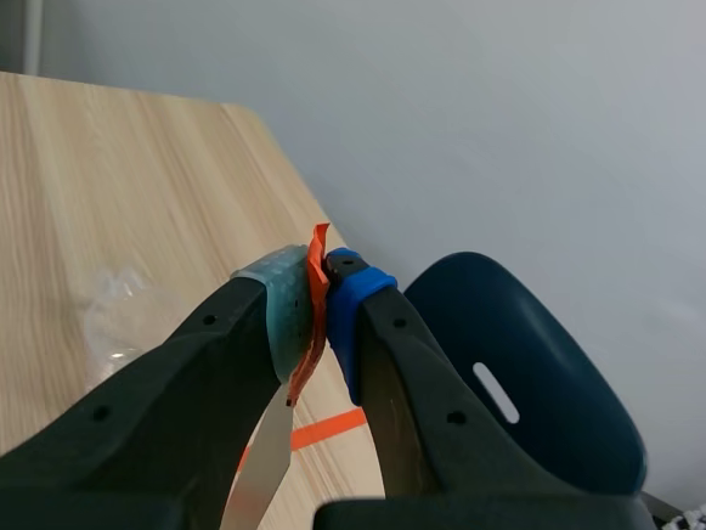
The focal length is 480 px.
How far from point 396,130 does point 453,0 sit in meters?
0.300

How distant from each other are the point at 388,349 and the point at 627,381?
1569 millimetres

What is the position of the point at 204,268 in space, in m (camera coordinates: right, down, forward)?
(-0.187, 0.004, 0.606)

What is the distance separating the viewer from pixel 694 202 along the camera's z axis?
1.042 metres

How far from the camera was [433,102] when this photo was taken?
1.065 metres

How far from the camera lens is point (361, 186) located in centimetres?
123.3

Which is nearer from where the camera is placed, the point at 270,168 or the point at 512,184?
the point at 270,168

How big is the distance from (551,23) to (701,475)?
1.553 metres

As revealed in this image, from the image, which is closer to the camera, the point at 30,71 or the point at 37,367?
the point at 37,367

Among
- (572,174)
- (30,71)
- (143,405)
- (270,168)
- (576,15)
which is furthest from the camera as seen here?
(30,71)

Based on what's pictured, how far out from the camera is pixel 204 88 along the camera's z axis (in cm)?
119.3

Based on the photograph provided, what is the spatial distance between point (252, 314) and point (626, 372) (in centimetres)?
154.6

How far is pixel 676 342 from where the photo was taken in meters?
1.273

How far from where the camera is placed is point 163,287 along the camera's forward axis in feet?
1.832

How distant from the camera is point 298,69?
3.626 feet

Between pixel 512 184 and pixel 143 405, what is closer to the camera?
pixel 143 405

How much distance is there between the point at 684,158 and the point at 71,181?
1.151m

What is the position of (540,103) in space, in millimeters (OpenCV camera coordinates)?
(405, -349, 1007)

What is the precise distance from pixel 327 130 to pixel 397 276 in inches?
17.81

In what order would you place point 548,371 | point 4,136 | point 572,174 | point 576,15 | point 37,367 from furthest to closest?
1. point 572,174
2. point 576,15
3. point 548,371
4. point 4,136
5. point 37,367

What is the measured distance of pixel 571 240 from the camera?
1.168 metres

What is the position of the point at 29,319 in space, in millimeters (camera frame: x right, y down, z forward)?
(-314, 52, 464)

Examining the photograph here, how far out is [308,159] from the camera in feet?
4.033
